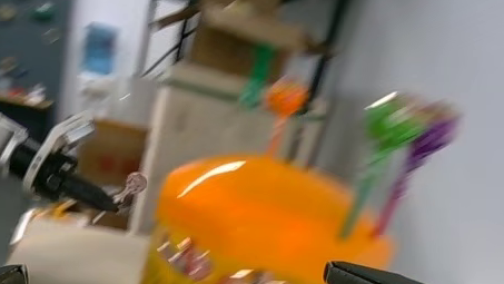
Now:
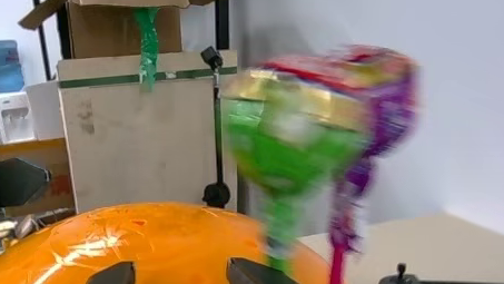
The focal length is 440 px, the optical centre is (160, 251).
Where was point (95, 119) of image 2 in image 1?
[187, 121]
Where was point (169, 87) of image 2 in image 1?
[259, 115]
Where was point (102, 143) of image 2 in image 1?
[187, 142]
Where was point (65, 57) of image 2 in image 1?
[175, 59]
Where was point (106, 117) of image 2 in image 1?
[198, 122]
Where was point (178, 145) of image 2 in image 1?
hidden
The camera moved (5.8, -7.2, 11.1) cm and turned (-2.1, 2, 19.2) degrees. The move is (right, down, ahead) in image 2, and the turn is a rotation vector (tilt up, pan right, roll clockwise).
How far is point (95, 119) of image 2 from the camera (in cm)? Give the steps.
Same point in image 1: (187, 121)
Lens distortion: small
Without the rotation = (187, 121) rotated by (2.1, -2, -19.2) degrees = (125, 104)
Disparity in x = 125 - 95 = 30 px
Pixels from centre = 125 - 160 = -35 px
Depth = (focal length * move right - pixels from centre * move ahead) / disparity = (440 * 5.8 - (-35) * 11.1) / 30 = (2552 - (-388.5)) / 30 = 2940.5 / 30 = 98.0 cm
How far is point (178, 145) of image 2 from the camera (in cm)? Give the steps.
Same point in image 1: hidden, so can't triangulate
Depth ≈ 102.0 cm
